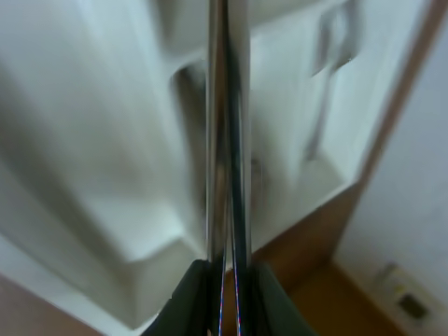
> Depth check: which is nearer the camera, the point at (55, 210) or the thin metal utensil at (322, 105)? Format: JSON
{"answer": "point at (55, 210)"}
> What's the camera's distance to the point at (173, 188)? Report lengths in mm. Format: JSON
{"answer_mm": 270}
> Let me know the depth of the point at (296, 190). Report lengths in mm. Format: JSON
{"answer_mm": 364}
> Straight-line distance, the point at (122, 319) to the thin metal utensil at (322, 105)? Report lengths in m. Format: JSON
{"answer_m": 0.283}
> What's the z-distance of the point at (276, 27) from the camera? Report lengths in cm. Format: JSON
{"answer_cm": 16.3}
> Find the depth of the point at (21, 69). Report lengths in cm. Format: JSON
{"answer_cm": 14.9}
